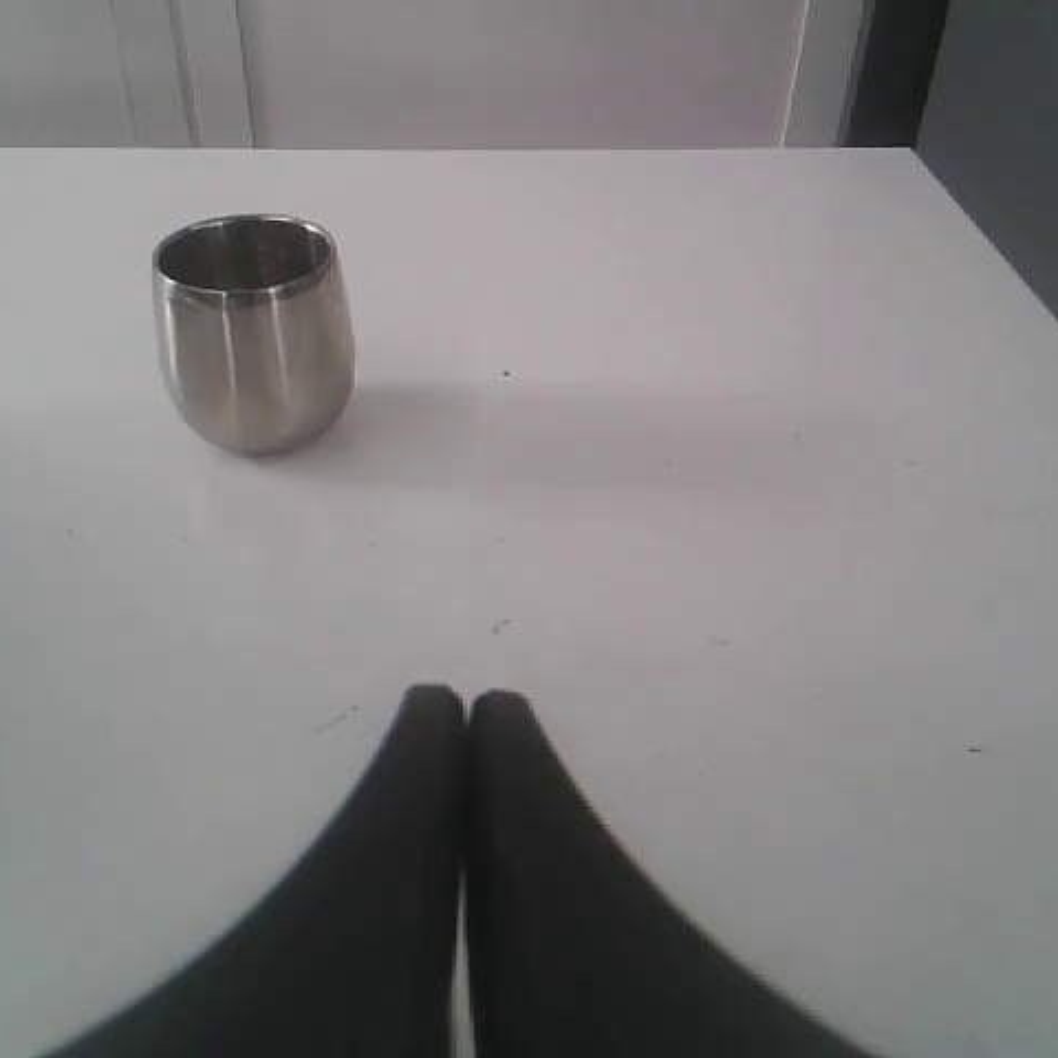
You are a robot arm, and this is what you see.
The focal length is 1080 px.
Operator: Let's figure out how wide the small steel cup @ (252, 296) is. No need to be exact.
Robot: 70 mm
